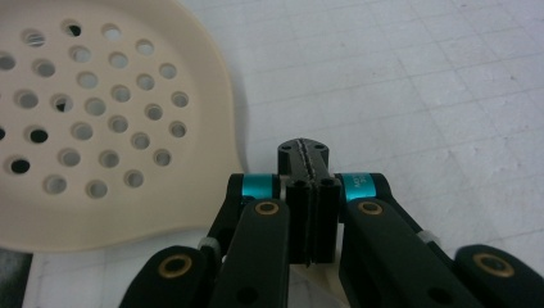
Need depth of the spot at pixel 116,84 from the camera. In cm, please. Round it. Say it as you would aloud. eleven centimetres
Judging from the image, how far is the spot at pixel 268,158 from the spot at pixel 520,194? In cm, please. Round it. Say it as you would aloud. nine centimetres
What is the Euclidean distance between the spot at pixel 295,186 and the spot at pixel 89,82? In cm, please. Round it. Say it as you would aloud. nine centimetres
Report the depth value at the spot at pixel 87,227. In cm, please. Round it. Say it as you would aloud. nine centimetres
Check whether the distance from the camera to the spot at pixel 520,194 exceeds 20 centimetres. no
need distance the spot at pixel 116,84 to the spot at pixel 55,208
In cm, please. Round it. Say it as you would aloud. five centimetres
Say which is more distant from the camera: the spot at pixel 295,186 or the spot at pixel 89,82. the spot at pixel 89,82
